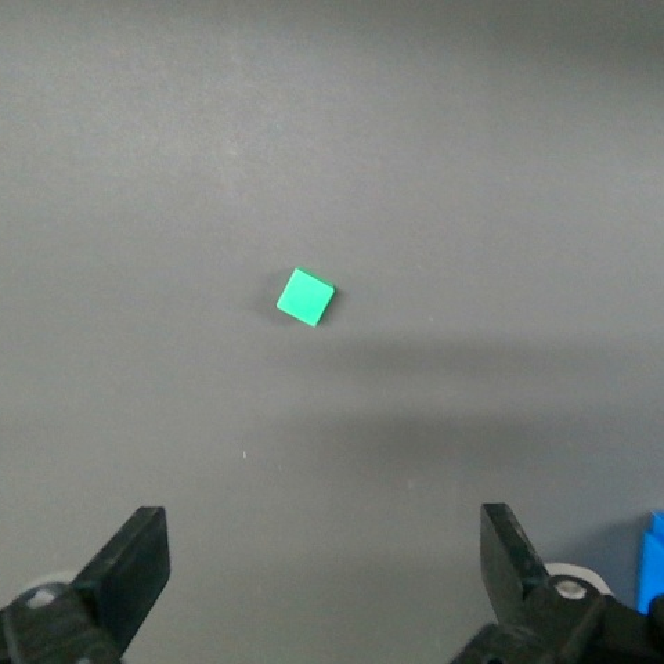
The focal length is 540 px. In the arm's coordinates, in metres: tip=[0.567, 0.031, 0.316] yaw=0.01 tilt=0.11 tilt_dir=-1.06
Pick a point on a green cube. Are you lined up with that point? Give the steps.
Green cube: pixel (307, 293)
Going straight down, the gripper lands at: (329, 345)
Gap right in the image ≈ -0.017 m
Gap up in the image ≈ 0.048 m
Image right, in the arm's axes = (cos(yaw), sin(yaw)) = (cos(0.01), sin(0.01)) = (1.000, 0.010)
Image up, in the arm's axes = (-sin(yaw), cos(yaw)) = (-0.010, 1.000)
Move = gap right × image right + gap up × image up = -0.017 × (1.000, 0.010) + 0.048 × (-0.010, 1.000) = (-0.017, 0.048) m
Goal = tip + move = (0.567, 0.031) + (-0.017, 0.048) = (0.550, 0.079) m
Distance to move = √((-0.017)² + 0.048²) = 0.051 m
Lined up (within 0.02 m)? 0.051 ≥ 0.02, so no
